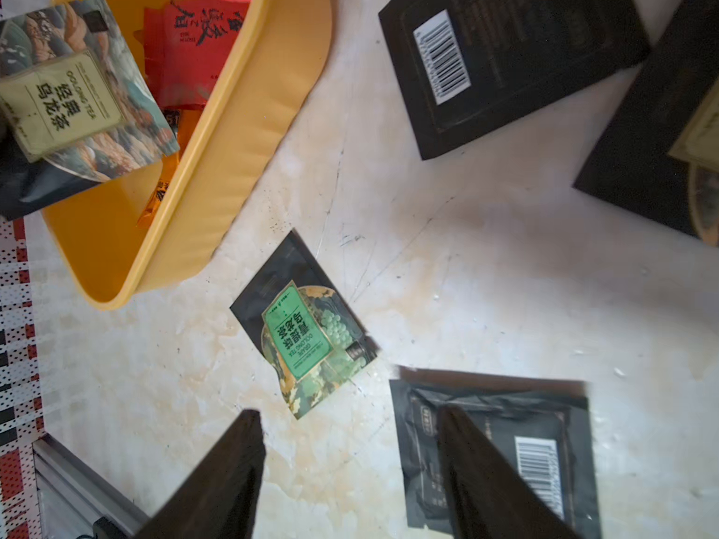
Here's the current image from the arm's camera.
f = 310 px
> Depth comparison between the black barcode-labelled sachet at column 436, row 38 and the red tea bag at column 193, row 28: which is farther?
That's the red tea bag.
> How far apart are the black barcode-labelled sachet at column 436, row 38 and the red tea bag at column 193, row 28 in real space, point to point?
Approximately 14.2 cm.
